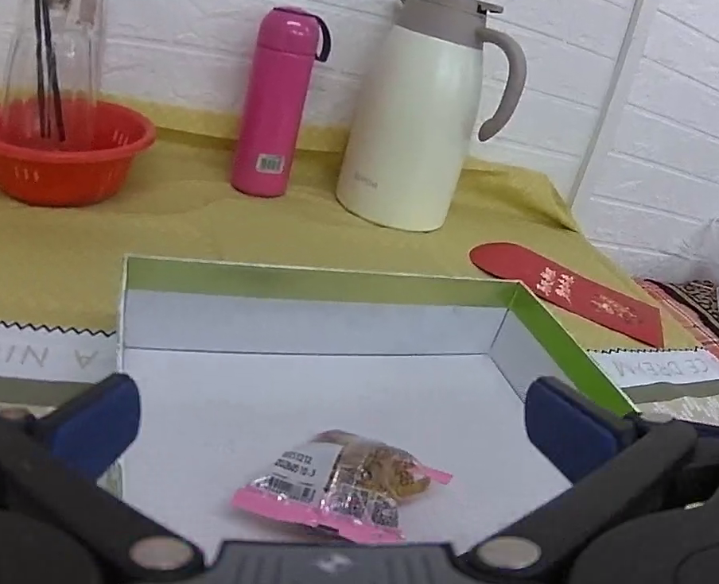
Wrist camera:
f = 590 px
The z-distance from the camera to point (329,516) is 0.25 m.
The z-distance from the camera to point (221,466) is 0.30 m.
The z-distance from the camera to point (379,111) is 0.60 m.
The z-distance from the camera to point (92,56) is 0.47 m.
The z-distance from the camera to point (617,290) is 0.64 m.
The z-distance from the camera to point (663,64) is 0.75 m.
